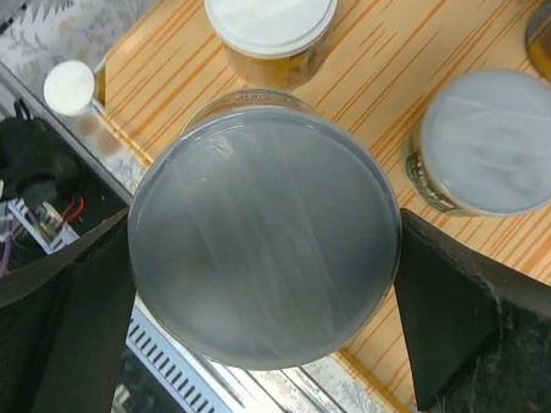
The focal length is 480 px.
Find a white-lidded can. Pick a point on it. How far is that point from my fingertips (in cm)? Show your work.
Where the fingertips would meet: pixel (265, 207), depth ≈ 14.9 cm
White-lidded can: pixel (495, 143), depth ≈ 21.1 cm
Forward = object depth − fingertip depth = 21.1 − 14.9 = 6.2 cm
Right of the fingertips ≈ 10.2 cm
Down from the fingertips ≈ -2.1 cm
Straight-line distance = √(forward² + right² + down²) = √(6.2² + 10.2² + (-2.1)²) = 12.1 cm
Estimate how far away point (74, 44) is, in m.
0.684
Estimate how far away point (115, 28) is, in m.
0.678
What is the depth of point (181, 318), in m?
0.121
